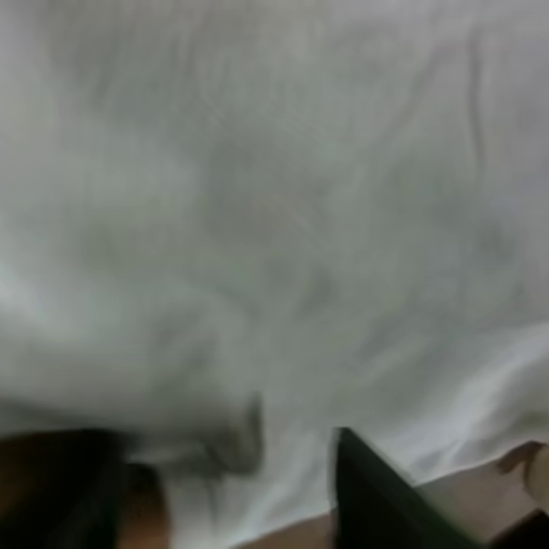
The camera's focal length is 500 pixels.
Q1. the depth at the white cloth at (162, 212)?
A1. 7.2 centimeters.

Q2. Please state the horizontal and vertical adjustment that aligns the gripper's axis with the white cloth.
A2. Left by 0.9 centimeters; up by 4.9 centimeters.

